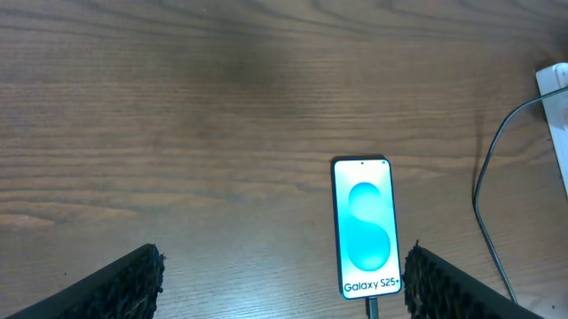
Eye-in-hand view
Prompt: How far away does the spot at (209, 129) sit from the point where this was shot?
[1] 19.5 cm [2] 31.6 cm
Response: 2

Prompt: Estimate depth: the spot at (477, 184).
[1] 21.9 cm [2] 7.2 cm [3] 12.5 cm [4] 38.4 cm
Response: 4

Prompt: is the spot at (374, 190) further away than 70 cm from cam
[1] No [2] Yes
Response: 1

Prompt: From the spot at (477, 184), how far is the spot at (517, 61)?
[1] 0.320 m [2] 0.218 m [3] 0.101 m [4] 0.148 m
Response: 2

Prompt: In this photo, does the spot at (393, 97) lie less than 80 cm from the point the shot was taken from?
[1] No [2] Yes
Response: 2

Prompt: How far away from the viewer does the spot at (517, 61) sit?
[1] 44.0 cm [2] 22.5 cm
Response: 1

